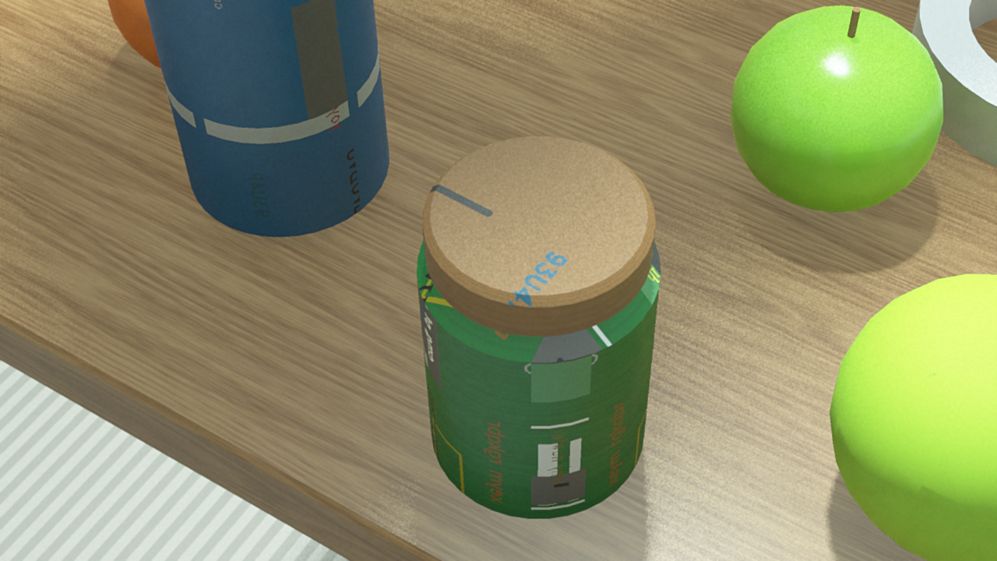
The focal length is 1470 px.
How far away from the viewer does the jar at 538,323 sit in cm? about 34.6 cm
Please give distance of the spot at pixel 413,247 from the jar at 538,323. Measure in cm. about 14.3 cm
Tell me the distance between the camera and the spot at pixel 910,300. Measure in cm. about 38.4 cm
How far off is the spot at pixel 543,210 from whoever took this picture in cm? about 35.9 cm
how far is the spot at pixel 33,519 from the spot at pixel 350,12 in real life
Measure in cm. about 110.9 cm
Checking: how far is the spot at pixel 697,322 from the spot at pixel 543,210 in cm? about 11.8 cm
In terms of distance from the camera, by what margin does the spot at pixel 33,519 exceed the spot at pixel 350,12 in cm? about 98.5 cm
